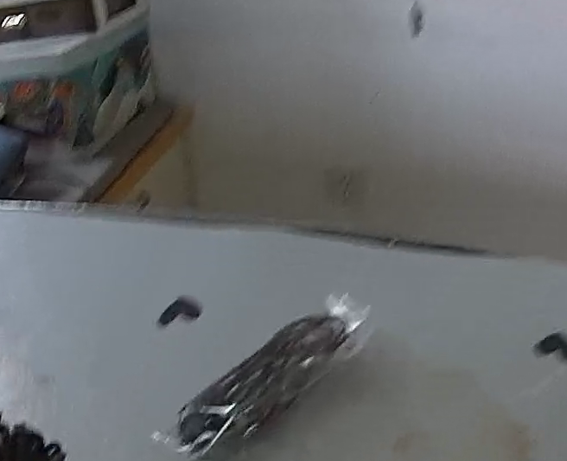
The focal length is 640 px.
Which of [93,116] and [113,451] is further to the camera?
[93,116]

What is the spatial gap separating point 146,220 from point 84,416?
21.9 centimetres

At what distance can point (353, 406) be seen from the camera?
1.201 ft

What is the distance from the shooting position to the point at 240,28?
1270 mm

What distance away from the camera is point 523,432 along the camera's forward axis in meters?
0.338

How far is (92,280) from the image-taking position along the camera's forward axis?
48.5 cm

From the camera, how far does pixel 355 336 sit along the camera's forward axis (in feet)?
1.351

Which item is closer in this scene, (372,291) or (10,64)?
(372,291)

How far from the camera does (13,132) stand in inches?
39.99

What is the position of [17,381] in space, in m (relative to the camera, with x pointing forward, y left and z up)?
(0.397, 0.178, -0.098)

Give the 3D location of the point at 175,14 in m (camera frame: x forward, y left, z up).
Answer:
(1.288, 0.219, 0.458)

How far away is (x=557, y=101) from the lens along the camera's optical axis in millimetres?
1160

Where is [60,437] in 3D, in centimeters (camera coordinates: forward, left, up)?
(35.5, 13.3, -12.2)

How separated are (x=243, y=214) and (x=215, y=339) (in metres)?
1.103

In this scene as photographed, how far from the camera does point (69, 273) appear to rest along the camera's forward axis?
49.6 cm

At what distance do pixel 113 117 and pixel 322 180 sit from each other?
0.472 metres

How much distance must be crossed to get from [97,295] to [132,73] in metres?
0.897

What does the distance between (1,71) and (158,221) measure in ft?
2.407

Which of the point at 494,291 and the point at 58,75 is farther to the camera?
the point at 58,75

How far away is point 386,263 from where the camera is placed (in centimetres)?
47.7

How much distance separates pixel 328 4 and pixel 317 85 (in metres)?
0.174

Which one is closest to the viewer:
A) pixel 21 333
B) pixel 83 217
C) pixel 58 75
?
pixel 21 333

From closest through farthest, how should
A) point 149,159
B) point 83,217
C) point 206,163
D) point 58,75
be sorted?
point 83,217 → point 58,75 → point 149,159 → point 206,163
